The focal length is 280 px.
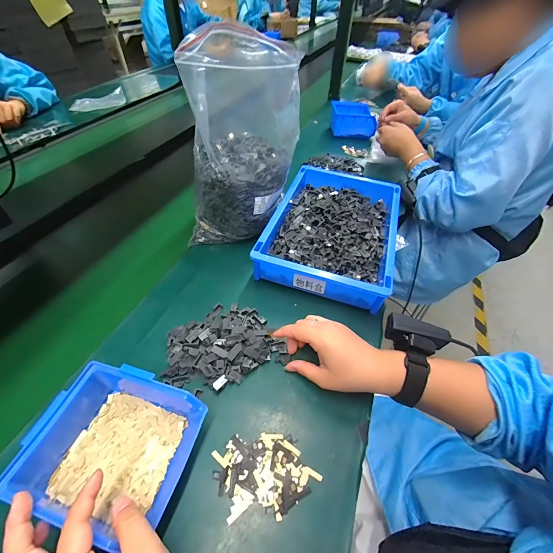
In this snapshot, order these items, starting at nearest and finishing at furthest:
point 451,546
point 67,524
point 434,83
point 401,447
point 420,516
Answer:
point 67,524 < point 451,546 < point 420,516 < point 401,447 < point 434,83

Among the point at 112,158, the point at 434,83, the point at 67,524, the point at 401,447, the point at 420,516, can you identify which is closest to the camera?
the point at 67,524

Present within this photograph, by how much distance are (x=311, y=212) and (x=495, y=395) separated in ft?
1.247

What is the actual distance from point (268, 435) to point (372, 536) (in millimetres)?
245

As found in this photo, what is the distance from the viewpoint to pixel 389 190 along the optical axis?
1.921 feet

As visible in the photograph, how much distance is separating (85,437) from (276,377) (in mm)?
219

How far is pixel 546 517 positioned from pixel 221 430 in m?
0.352

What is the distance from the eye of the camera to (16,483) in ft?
0.801

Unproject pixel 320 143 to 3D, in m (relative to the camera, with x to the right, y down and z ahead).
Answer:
(0.135, -0.412, 0.879)

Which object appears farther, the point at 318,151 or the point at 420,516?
the point at 318,151

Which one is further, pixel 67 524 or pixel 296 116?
pixel 296 116

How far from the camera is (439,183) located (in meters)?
0.594

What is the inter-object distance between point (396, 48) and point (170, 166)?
226.1 centimetres

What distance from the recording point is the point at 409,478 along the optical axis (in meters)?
0.400

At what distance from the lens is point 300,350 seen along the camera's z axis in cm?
39.4

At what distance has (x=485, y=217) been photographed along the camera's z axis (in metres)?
0.562

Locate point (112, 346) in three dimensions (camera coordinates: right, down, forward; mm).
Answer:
(-221, 94, 382)

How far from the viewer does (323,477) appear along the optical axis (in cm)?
29.9

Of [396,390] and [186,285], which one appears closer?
[396,390]

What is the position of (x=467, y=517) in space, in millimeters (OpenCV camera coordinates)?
(217, 275, 324)

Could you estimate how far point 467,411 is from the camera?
0.306m

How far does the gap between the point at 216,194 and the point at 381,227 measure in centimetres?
30.5

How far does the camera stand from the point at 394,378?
31.9 centimetres
